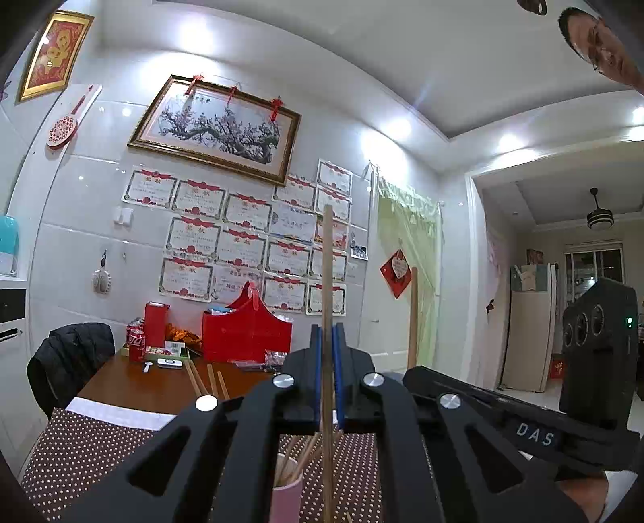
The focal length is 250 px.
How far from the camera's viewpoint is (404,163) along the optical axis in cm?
210.3

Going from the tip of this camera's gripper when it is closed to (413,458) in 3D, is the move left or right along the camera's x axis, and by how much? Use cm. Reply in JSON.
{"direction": "right", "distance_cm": 2.4}

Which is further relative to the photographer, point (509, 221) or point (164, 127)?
point (509, 221)

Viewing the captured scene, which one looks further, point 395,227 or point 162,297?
point 395,227

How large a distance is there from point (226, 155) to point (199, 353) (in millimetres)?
1047

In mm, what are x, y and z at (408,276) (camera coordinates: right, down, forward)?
(765, 64, 2157)

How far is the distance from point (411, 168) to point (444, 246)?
0.842m

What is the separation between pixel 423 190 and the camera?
2.232 meters

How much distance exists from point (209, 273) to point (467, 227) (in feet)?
7.309

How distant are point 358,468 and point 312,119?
6.231 feet

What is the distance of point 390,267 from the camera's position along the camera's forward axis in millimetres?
2010

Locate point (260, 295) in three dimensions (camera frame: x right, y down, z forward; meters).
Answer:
(-0.342, 0.139, 1.297)

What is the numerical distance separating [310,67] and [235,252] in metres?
1.392

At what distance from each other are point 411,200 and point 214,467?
2.273 m

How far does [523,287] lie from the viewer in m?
2.677

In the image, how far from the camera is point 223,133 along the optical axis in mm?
1199

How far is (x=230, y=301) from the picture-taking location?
47.46 inches

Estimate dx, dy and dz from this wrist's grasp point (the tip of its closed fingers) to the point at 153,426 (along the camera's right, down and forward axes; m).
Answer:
(-0.353, 0.289, 0.212)

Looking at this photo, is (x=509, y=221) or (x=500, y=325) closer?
(x=500, y=325)

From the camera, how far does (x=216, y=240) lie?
118.4 centimetres

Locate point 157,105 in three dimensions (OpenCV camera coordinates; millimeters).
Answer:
(-970, -957, 957)

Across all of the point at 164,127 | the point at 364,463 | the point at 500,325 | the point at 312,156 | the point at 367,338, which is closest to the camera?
the point at 364,463

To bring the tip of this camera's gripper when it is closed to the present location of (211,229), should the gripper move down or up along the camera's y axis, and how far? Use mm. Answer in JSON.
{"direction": "up", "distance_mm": 242}

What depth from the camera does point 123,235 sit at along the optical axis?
910 mm

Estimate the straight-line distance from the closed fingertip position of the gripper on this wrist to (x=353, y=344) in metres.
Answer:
1.577

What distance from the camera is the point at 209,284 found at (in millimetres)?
1151

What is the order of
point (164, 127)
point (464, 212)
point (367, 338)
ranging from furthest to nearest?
point (464, 212) → point (367, 338) → point (164, 127)
